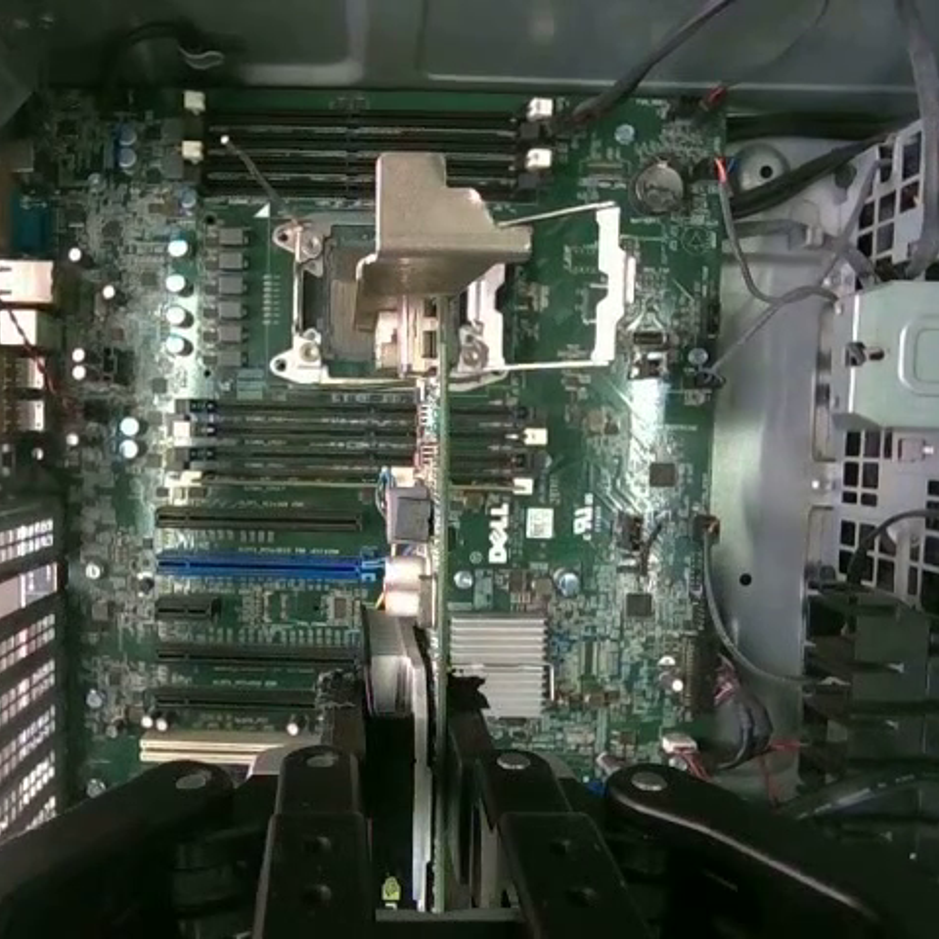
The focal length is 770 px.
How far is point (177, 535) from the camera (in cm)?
34.0
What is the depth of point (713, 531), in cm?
33.2
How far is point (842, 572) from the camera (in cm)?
34.2
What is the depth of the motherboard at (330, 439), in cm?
33.4
